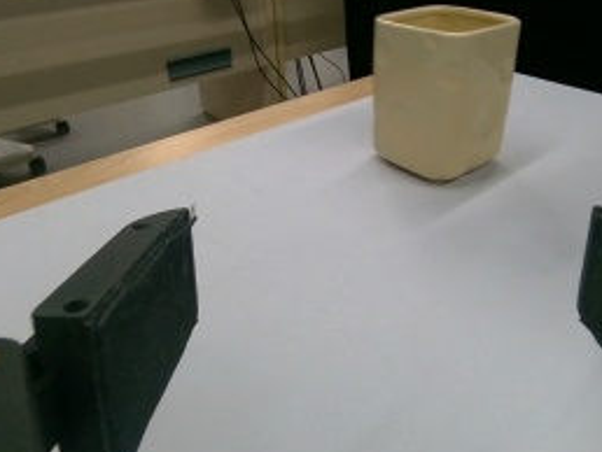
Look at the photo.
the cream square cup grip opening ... 9.6 cm
